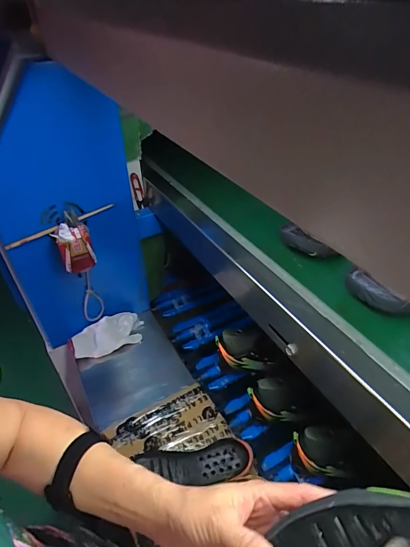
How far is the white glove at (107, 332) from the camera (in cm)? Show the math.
Edges: (73, 349), (143, 321)
Real span ≈ 19.7 cm
Apparent span = sqrt((143 - 73)^2 + (349 - 321)^2) = 75 px
Focal length ≈ 340 px
Distance = focal length * real span / apparent span = 340 * 19.7 / 75 = 89.3 cm
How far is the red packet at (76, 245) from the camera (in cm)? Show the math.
Edges: (63, 223), (85, 272)
Real span ≈ 11.3 cm
Apparent span = sqrt((85 - 63)^2 + (272 - 223)^2) = 54 px
Distance = focal length * real span / apparent span = 340 * 11.3 / 54 = 71.1 cm
